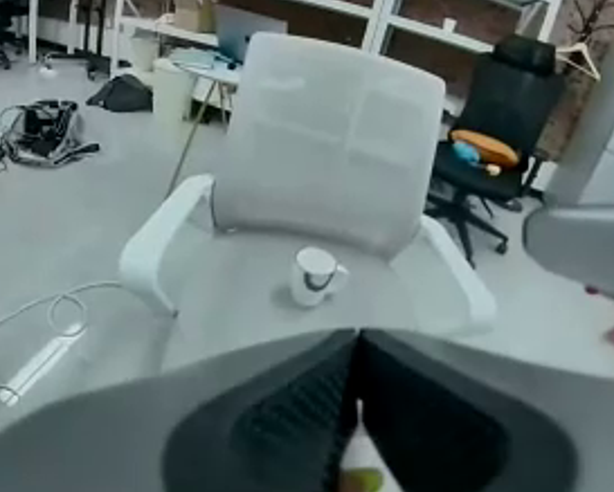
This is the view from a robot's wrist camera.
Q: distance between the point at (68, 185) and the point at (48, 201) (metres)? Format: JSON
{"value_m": 0.14}
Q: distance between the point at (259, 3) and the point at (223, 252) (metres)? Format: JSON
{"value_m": 2.37}
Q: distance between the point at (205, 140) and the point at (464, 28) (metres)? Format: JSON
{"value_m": 2.00}
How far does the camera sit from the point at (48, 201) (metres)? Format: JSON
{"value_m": 1.28}
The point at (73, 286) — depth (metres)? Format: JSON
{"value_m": 1.02}
